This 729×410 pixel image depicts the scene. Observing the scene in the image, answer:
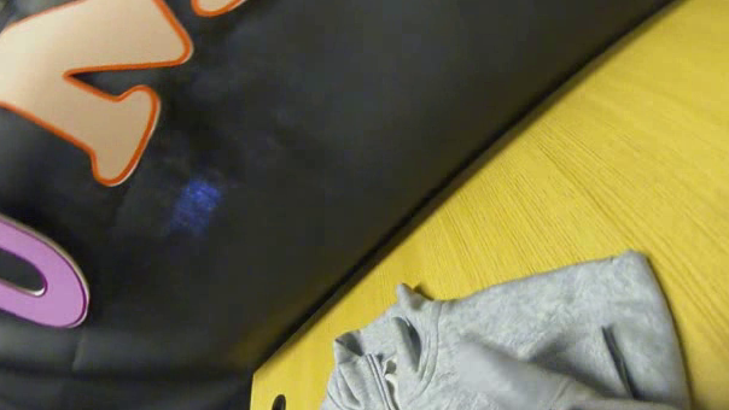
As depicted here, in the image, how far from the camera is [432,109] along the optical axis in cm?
38.1

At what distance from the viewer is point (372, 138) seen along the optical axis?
39.3 centimetres

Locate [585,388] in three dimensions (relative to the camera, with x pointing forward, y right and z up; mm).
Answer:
(157, 114, -108)

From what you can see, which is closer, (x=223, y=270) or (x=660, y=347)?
(x=660, y=347)

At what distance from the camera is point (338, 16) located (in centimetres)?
32.6

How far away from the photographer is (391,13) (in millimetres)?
327

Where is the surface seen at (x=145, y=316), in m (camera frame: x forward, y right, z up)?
(0.478, -0.328, -0.162)

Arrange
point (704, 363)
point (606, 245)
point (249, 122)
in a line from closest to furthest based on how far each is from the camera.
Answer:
1. point (704, 363)
2. point (606, 245)
3. point (249, 122)

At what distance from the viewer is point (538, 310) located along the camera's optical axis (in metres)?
0.25

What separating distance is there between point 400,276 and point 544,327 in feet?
0.79

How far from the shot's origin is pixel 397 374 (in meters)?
0.34

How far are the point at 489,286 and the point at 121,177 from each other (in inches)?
15.81

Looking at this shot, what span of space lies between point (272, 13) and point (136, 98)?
0.16m

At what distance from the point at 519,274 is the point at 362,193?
0.20 meters

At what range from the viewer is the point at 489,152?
46.7 centimetres

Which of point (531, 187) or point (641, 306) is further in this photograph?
point (531, 187)

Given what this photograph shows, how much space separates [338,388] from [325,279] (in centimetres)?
16.7

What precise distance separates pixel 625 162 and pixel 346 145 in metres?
0.27

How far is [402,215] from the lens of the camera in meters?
0.46

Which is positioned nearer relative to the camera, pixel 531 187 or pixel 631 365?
pixel 631 365

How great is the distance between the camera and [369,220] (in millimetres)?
449

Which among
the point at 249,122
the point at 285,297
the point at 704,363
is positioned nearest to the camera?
the point at 704,363

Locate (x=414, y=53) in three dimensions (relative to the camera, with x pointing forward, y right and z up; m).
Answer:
(0.349, 0.041, 0.168)
